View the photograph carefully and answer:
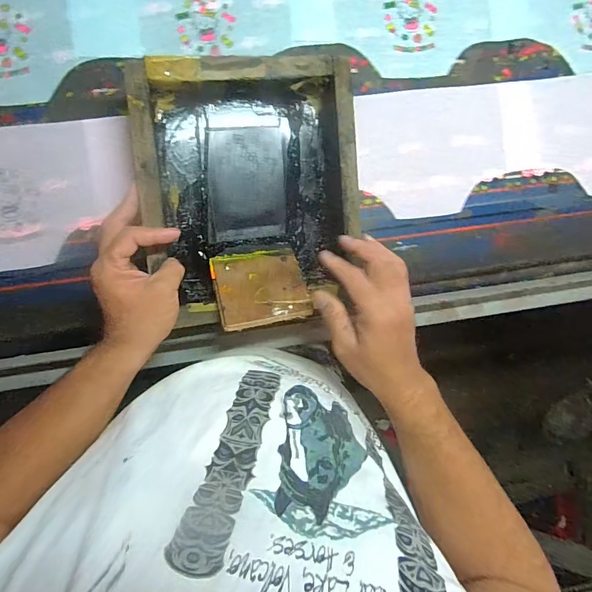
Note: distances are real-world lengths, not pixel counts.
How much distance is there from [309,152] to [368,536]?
1.323 ft

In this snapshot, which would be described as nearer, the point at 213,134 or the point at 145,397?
the point at 145,397

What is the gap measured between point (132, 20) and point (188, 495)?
0.527m

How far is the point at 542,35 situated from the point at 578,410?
6.087 ft

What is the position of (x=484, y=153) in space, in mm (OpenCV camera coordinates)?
(255, -196, 543)

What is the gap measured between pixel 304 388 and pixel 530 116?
1.615 ft

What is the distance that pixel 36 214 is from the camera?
0.443m

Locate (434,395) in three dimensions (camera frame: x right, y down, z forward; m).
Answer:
(0.139, 0.101, 0.415)

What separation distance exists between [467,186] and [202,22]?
410mm

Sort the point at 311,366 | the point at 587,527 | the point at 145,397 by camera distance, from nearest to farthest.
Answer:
the point at 145,397, the point at 311,366, the point at 587,527

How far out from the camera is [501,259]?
0.583m

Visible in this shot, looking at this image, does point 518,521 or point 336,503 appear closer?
point 336,503

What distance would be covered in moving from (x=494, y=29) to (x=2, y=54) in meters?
0.636

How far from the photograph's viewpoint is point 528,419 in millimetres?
1687

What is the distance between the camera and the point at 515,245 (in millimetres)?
580

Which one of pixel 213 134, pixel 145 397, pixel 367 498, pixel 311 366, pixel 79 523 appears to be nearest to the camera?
pixel 79 523

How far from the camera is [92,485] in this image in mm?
305

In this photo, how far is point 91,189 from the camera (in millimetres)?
449

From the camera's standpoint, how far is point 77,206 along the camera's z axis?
1.468 feet

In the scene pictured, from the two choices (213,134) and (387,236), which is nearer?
(213,134)

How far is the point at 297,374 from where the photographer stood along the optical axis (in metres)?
0.436

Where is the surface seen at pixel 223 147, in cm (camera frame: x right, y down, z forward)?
(-8.8, -17.9, 45.1)

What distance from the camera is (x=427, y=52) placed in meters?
0.520
